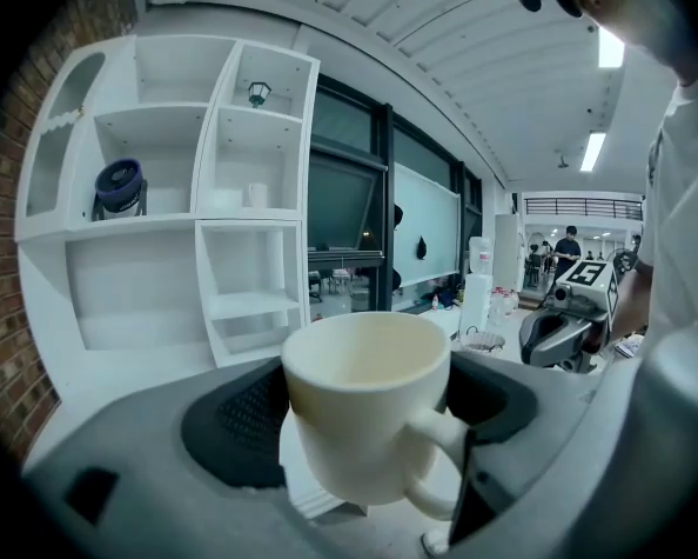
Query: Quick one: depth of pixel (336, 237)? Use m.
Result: Looks like 1.37 metres.
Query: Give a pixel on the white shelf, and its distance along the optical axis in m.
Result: (260, 223), 0.44 metres
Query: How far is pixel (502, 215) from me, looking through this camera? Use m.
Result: Roughly 2.52 metres.
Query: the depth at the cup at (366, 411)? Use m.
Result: The cup at (366, 411) sits about 0.06 metres away.
